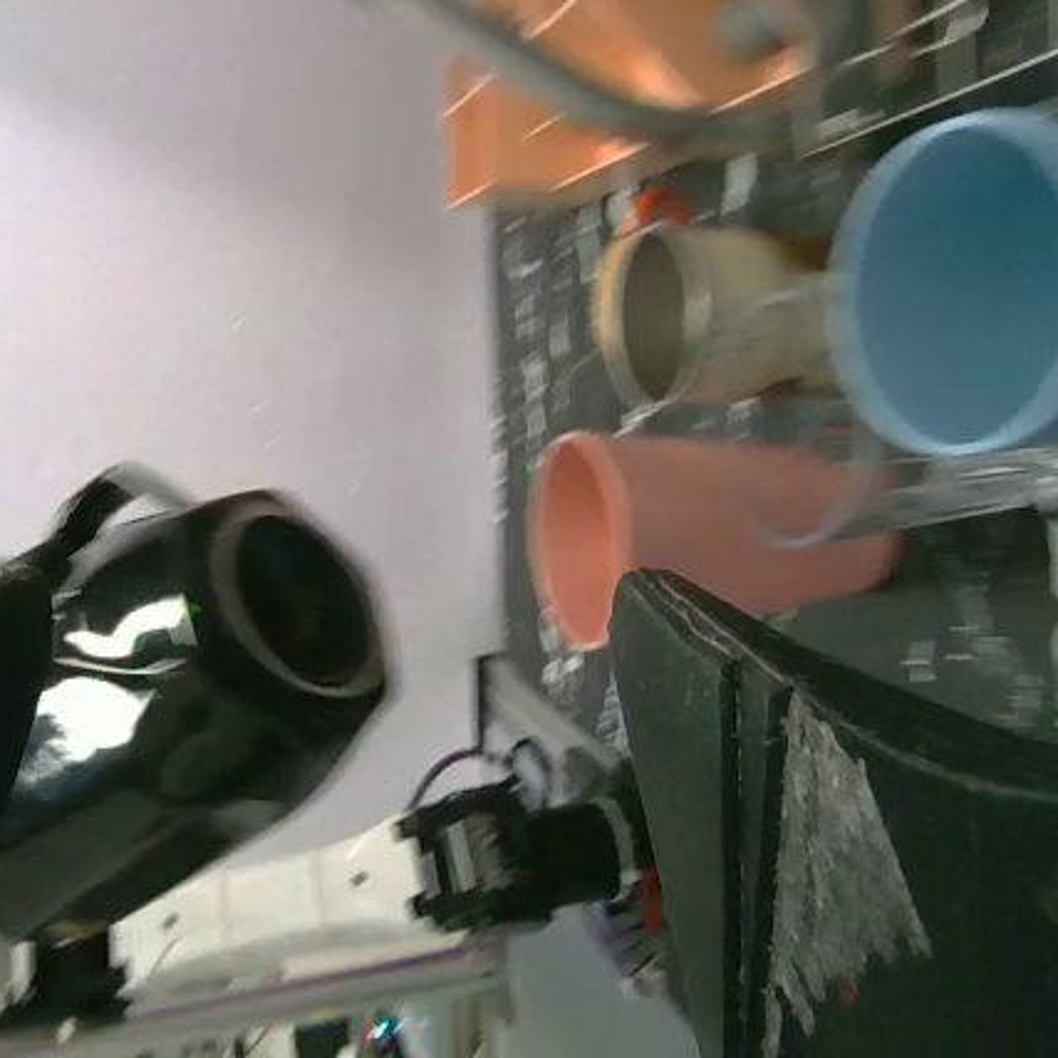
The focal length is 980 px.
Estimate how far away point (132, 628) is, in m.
0.190
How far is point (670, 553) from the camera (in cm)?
35.5
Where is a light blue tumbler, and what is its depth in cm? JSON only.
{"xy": [1004, 313], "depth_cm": 26.1}
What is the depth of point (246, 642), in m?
0.178
